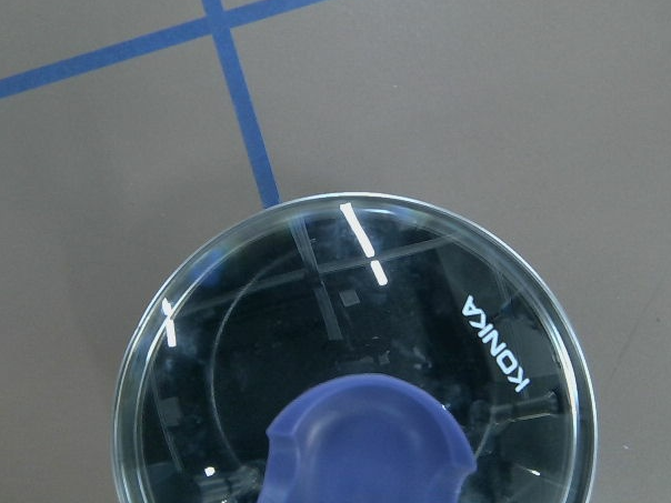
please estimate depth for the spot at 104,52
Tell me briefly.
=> About 0.281m from the camera.
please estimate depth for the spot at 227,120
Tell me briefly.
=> About 0.280m from the camera.
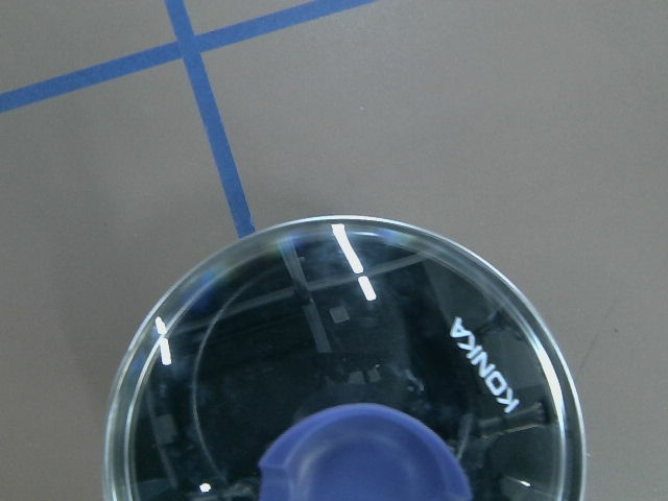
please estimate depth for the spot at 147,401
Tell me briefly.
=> About 0.236m from the camera.
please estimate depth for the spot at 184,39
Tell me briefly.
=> About 0.269m from the camera.
